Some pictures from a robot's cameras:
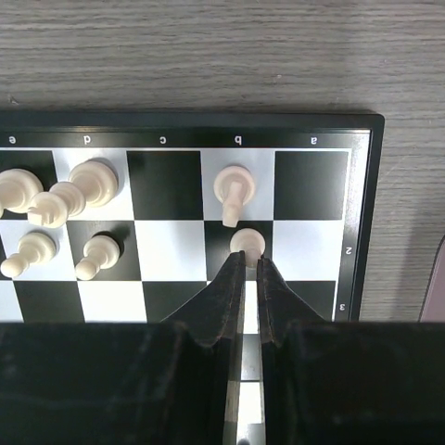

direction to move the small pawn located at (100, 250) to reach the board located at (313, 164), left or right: right
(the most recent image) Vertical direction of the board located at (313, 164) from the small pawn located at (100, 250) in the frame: up
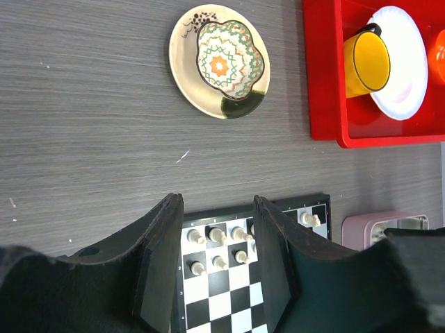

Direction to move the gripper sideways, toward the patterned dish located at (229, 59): right.
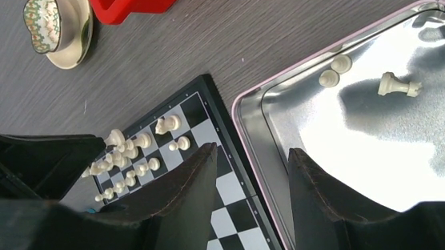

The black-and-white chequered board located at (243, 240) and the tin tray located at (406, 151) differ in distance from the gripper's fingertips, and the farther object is the black-and-white chequered board.
